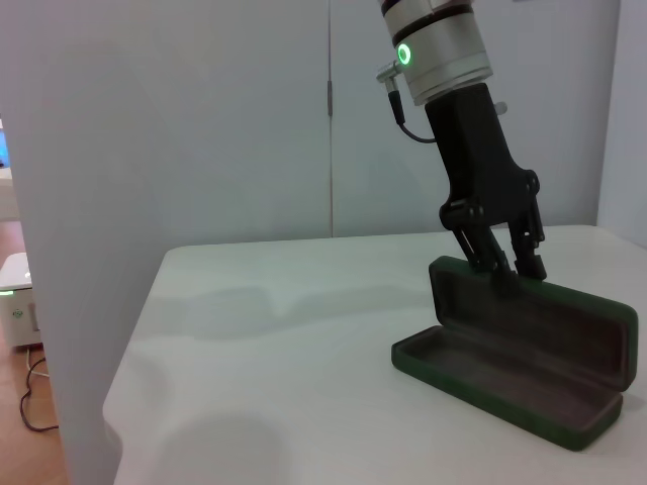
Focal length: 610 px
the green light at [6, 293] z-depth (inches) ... 78.7
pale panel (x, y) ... [52, 253]
